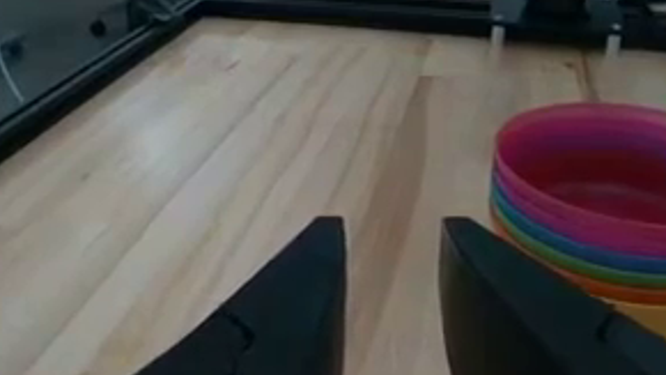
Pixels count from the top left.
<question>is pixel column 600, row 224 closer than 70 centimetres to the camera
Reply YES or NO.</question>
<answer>YES</answer>
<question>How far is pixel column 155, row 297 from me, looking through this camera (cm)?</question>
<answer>38 centimetres, roughly.</answer>
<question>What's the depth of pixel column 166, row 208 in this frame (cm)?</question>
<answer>Somewhere near 46 centimetres.</answer>
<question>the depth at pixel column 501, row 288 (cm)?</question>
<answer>The depth is 8 centimetres.</answer>
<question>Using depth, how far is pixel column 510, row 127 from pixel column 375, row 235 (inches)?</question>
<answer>Looks like 5 inches.</answer>
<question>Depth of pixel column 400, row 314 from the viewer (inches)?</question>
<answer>15 inches, roughly.</answer>
